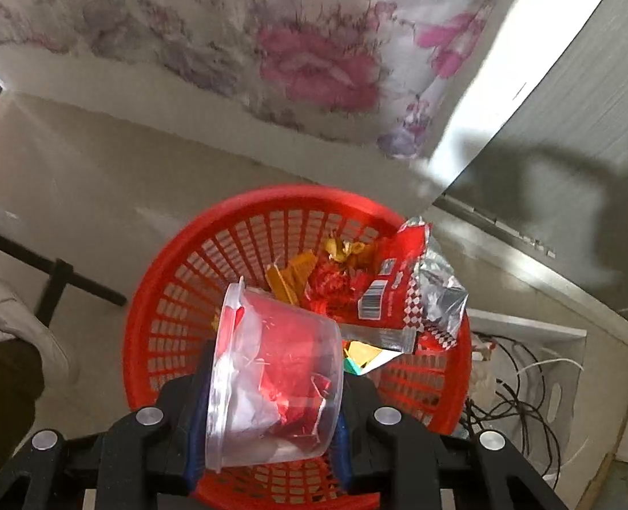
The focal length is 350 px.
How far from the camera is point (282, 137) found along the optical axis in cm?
55.4

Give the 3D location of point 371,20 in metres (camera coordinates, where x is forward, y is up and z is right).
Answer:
(0.187, 0.148, 0.041)

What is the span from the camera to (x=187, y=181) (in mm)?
660

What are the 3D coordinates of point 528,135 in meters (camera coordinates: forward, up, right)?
(0.349, 0.142, 0.262)

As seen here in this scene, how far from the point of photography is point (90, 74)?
519 millimetres

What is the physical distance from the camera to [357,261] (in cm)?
21.2

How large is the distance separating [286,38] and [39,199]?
0.728 metres

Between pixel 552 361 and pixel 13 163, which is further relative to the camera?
pixel 13 163

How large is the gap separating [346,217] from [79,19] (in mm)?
411

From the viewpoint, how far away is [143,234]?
62.7cm

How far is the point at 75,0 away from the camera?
25.7 centimetres

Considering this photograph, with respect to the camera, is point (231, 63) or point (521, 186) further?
point (521, 186)

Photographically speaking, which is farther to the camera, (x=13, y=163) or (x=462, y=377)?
(x=13, y=163)

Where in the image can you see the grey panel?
(583,170)

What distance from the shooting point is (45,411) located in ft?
1.665

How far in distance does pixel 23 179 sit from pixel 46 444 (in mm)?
900

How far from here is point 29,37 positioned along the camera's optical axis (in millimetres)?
331

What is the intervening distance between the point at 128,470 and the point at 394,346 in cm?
12.6
